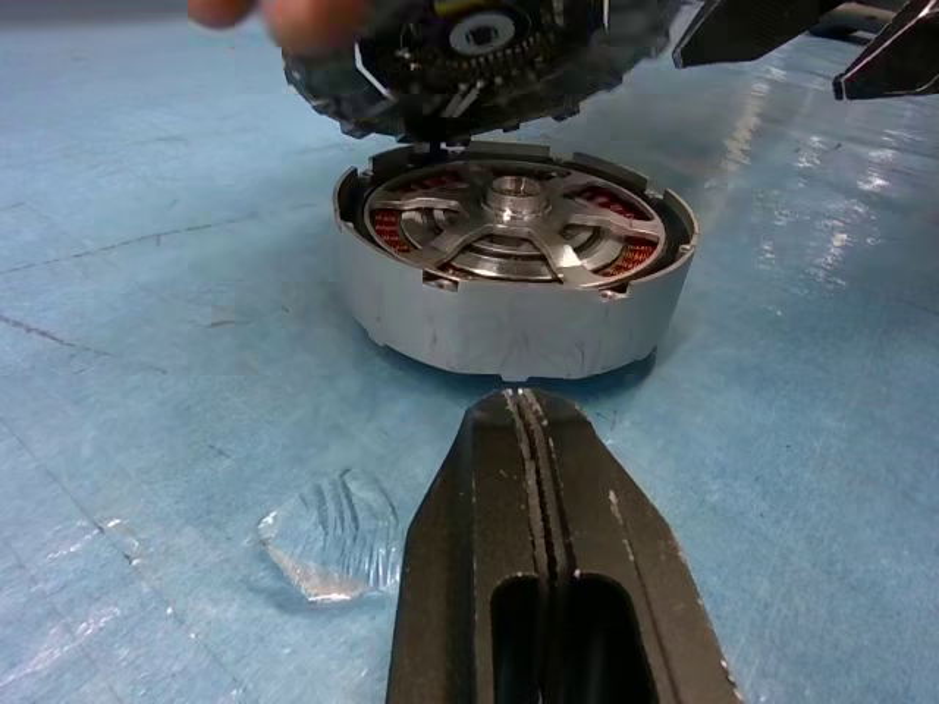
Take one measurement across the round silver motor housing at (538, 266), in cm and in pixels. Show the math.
Physical size: about 7.9 cm
Edge pixels: (339, 234), (680, 289)
Size in pixels = sqrt((680 - 339)^2 + (289 - 234)^2) = 345 px
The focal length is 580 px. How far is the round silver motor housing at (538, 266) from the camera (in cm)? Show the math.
Depth = focal length * physical size / size in pixels = 580 * 7.9 / 345 = 13.3 cm
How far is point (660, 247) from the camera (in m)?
0.138
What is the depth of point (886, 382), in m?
0.156
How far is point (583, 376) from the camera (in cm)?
13.4
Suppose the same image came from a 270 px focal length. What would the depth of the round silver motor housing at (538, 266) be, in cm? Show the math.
Depth = focal length * physical size / size in pixels = 270 * 7.9 / 345 = 6.2 cm
